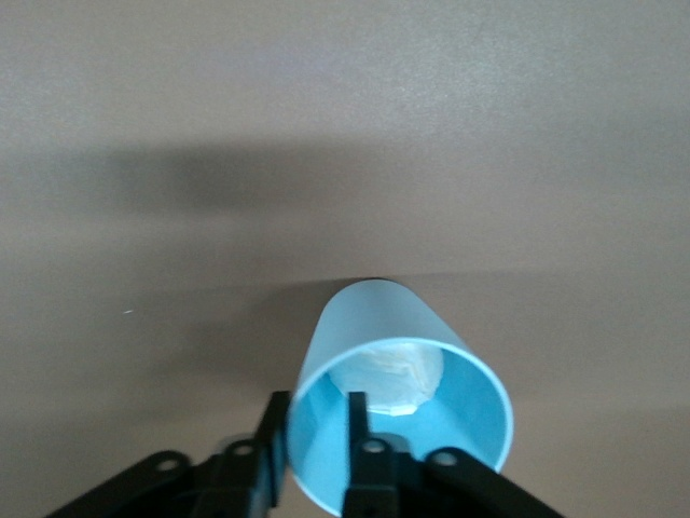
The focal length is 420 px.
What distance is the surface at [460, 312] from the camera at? Approximately 0.212 m.
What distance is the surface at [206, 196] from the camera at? Approximately 0.193 m.
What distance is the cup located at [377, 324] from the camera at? Approximately 0.143 m.
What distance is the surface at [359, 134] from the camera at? Approximately 0.185 m.
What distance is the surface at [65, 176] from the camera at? Approximately 0.190 m.
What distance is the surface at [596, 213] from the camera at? Approximately 0.197 m.
